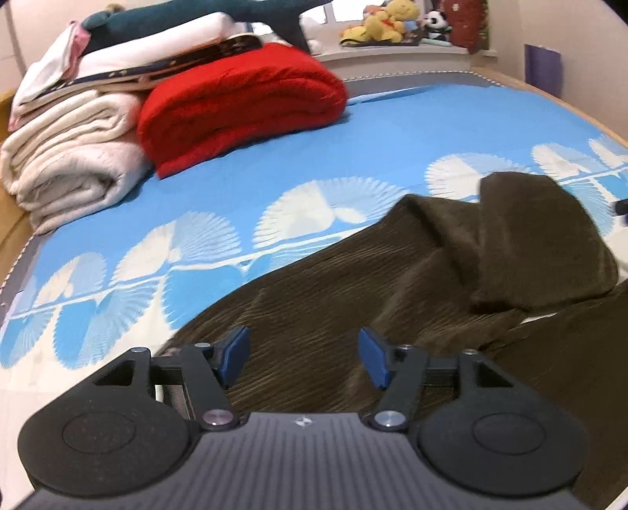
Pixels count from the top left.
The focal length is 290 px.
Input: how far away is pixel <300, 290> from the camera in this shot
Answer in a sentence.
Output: In this image, the depth of pixel <300, 290> is roughly 359 mm.
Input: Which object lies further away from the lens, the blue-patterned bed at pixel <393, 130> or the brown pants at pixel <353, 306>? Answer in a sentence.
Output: In terms of distance to the camera, between the blue-patterned bed at pixel <393, 130> and the brown pants at pixel <353, 306> the larger belongs to the blue-patterned bed.
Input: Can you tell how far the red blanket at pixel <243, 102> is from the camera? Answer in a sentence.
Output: The estimated depth of the red blanket at pixel <243, 102> from the camera is 673 mm.
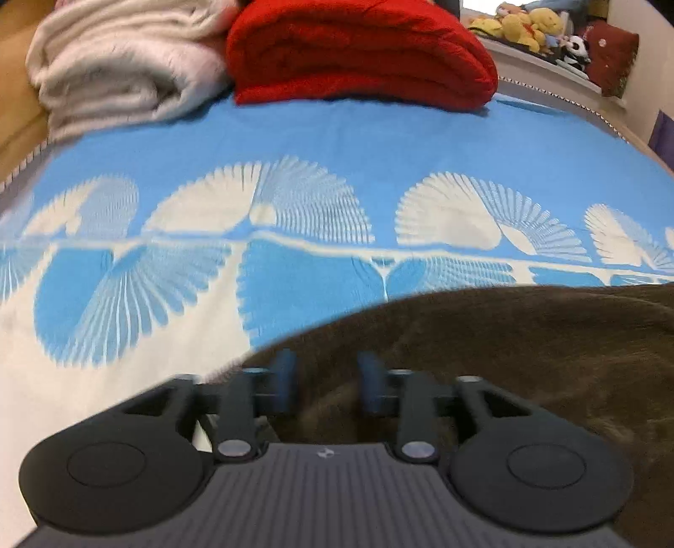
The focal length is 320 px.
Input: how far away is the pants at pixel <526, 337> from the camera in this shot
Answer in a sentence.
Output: In this image, the depth of the pants at pixel <526, 337> is roughly 232 mm.
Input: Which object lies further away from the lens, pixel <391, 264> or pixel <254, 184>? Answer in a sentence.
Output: In terms of distance to the camera, between pixel <391, 264> and pixel <254, 184> the larger belongs to pixel <254, 184>.
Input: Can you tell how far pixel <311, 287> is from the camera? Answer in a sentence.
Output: The estimated depth of pixel <311, 287> from the camera is 285 mm.
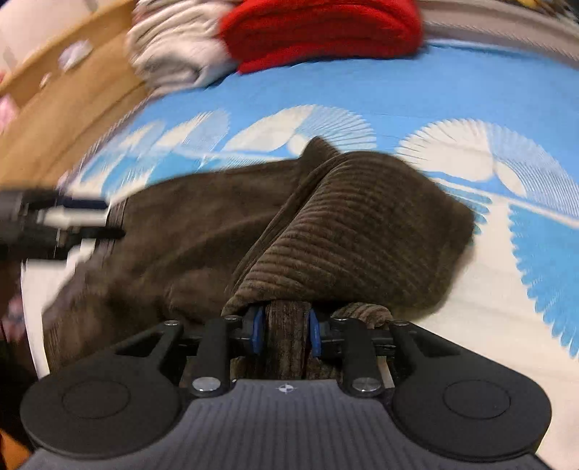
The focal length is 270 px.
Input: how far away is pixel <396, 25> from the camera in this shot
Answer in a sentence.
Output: In this image, the depth of pixel <396, 25> is roughly 457 mm.
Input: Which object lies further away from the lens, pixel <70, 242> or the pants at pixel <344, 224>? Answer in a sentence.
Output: In terms of distance to the camera, between pixel <70, 242> and the pants at pixel <344, 224> the larger belongs to pixel <70, 242>.
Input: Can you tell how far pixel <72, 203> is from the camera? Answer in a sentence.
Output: The estimated depth of pixel <72, 203> from the camera is 246 mm.
